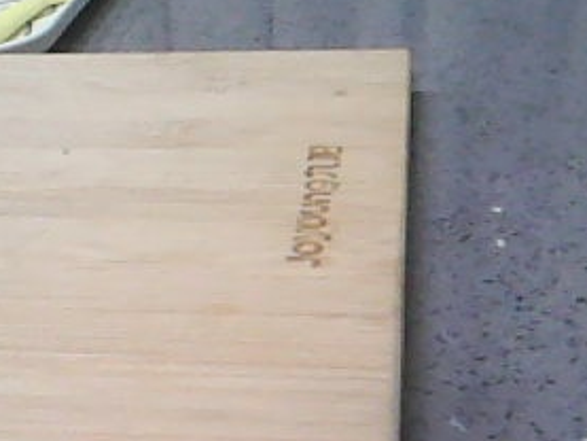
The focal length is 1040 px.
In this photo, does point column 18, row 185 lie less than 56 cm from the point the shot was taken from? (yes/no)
Yes
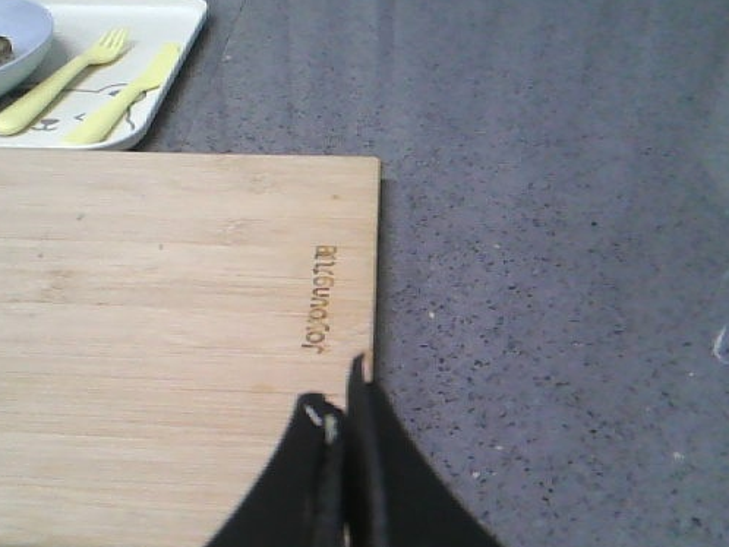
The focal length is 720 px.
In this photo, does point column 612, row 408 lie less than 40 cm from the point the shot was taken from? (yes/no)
Yes
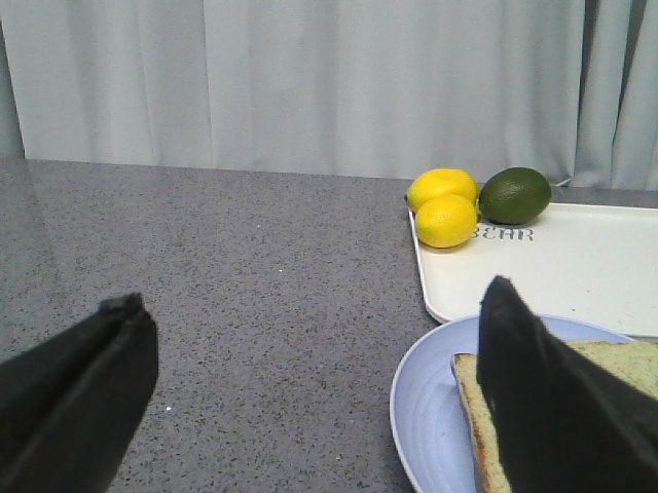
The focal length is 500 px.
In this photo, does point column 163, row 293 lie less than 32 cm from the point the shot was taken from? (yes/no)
No
